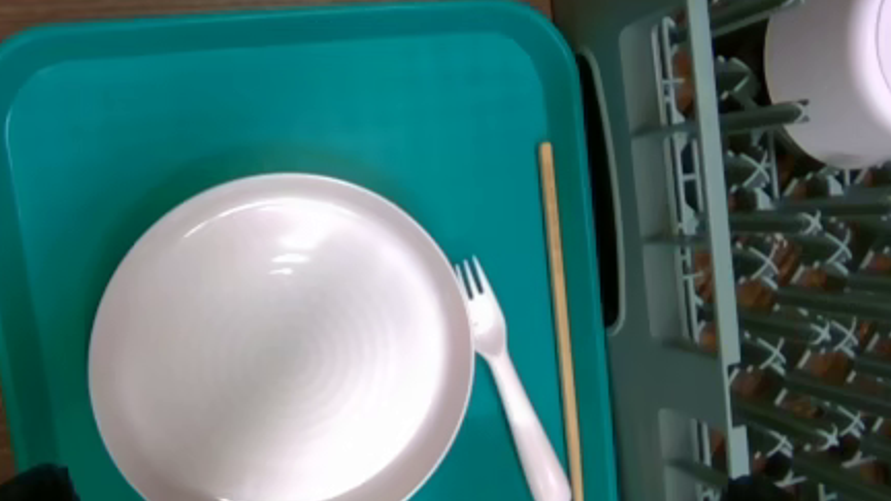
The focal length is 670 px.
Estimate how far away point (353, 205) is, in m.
0.335
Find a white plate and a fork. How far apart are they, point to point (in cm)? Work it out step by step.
White plate: at (285, 357), depth ≈ 34.4 cm
Fork: at (543, 469), depth ≈ 37.6 cm
Gap across the image ≈ 15.4 cm
Depth gap = 37.6 - 34.4 = 3.2 cm
Distance = sqrt(gap across the image^2 + depth gap^2) = sqrt(15.4^2 + 3.2^2) = 15.7 cm
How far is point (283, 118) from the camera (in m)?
0.339
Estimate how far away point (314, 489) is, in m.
0.350
